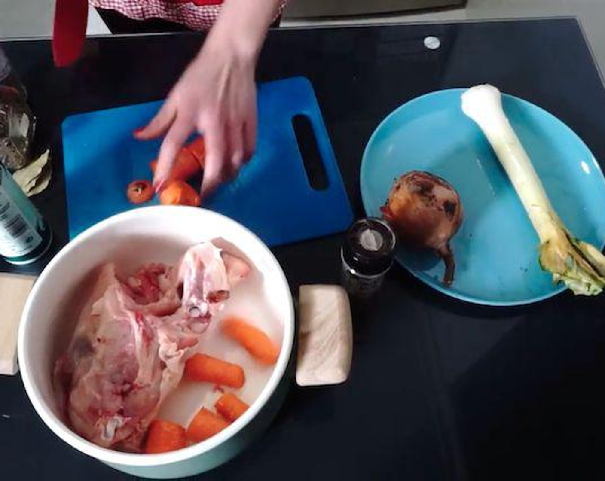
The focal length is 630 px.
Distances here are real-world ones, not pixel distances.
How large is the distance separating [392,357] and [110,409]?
29 cm

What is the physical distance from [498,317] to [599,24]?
1.24 m

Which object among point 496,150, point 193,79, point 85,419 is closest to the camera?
point 85,419

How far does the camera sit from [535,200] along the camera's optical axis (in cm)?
72

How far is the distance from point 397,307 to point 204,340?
212 millimetres

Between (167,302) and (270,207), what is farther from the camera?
(270,207)

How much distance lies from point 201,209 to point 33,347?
18 cm

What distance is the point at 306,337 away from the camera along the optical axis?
524 mm

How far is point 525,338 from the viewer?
26.6 inches

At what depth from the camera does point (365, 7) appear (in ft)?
4.99

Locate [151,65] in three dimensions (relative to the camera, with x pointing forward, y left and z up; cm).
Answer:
(82, 20, 23)

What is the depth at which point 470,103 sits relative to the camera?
30.6 inches

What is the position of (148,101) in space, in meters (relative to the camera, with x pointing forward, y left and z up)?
(0.79, 0.20, 0.17)

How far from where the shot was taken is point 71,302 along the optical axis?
57 cm

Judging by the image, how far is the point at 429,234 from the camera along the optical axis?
2.18 feet

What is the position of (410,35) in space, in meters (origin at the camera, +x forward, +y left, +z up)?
(0.86, -0.15, 0.28)

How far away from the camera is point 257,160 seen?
75cm

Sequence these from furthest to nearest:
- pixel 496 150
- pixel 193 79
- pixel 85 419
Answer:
pixel 496 150 > pixel 193 79 > pixel 85 419

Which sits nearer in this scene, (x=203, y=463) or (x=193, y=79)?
(x=203, y=463)

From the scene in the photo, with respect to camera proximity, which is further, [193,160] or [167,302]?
[193,160]

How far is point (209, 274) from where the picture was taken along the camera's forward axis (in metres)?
0.56

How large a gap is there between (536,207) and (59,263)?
1.67 feet

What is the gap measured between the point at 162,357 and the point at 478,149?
0.47m
